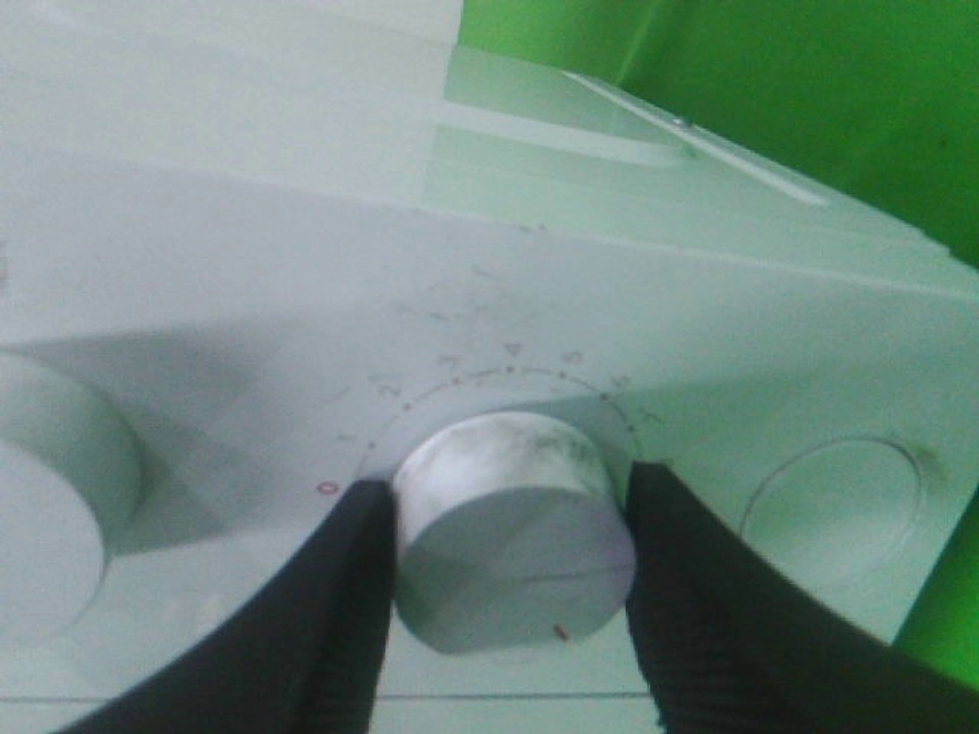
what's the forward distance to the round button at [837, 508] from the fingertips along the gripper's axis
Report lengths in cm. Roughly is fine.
1 centimetre
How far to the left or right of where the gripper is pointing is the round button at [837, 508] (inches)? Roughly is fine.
right by 2 inches
